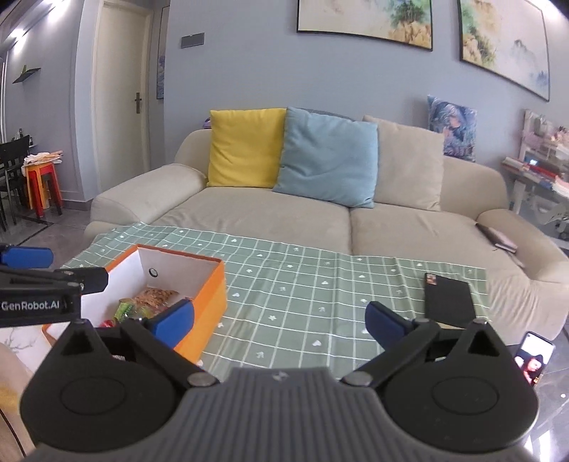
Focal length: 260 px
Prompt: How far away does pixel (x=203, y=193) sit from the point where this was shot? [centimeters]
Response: approx. 113.5 centimeters

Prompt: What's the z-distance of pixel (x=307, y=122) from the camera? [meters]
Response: approx. 1.098 meters

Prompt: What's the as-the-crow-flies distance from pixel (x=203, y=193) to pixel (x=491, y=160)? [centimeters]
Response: approx. 166.2 centimeters

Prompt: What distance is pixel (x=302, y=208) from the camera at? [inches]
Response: approx. 39.7 inches

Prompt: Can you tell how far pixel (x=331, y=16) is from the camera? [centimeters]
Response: approx. 106.1 centimeters

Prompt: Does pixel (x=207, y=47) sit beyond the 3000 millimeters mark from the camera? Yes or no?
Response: no

